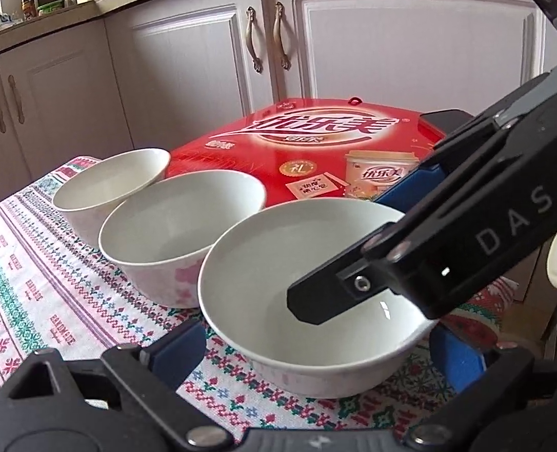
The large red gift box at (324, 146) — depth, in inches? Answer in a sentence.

The range from the camera to the large red gift box at (324, 146) is 17.7 in.

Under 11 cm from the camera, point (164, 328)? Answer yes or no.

no

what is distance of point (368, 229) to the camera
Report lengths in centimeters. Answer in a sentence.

Point (368, 229) sits 19.7 cm from the camera.

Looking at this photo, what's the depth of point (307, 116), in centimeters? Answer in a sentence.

Measured from the camera, point (307, 116) is 54.7 cm away.

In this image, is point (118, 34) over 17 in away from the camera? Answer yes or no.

yes

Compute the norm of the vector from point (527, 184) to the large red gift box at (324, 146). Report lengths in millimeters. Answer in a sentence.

The large red gift box at (324, 146) lies at a distance from point (527, 184) of about 393 mm.

